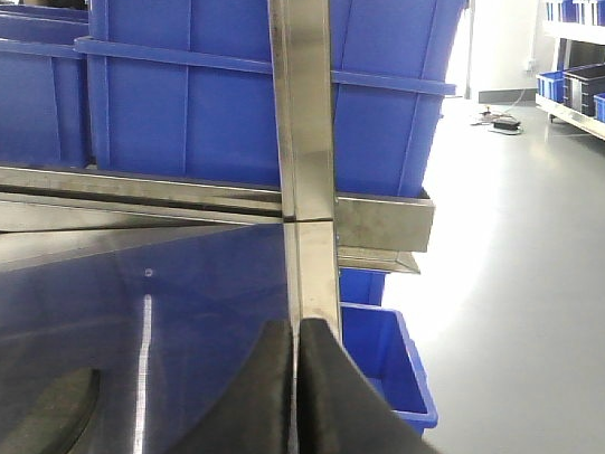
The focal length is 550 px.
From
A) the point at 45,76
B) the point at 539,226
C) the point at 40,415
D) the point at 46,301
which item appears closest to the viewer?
the point at 40,415

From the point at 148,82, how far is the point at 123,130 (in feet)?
0.24

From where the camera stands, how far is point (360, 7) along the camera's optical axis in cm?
65.1

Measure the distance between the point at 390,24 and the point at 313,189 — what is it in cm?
21.9

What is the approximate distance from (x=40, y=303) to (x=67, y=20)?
73.6cm

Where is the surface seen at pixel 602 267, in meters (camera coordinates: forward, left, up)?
(2.197, -1.171, -0.160)

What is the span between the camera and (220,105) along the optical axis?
70.0 cm

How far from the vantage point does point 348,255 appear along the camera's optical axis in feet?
2.44

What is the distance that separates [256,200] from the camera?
69.5 cm

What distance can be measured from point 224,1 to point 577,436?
1354mm

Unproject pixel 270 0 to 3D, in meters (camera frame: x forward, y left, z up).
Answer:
(0.567, 0.033, 0.233)

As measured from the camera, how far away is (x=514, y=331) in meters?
1.84

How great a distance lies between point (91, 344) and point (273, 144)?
1.210ft

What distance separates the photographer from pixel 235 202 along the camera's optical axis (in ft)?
2.30

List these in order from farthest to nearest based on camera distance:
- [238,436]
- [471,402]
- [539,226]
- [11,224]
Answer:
[539,226] > [471,402] > [11,224] > [238,436]

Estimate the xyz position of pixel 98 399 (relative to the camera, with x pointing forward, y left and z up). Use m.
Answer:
(0.375, 0.138, -0.117)

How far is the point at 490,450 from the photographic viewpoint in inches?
54.81

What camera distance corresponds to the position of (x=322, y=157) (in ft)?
2.05

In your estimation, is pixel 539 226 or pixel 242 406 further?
pixel 539 226

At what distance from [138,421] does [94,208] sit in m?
0.38

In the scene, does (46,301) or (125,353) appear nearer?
(125,353)

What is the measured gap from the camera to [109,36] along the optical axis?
0.67 meters

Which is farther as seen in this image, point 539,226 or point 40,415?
point 539,226
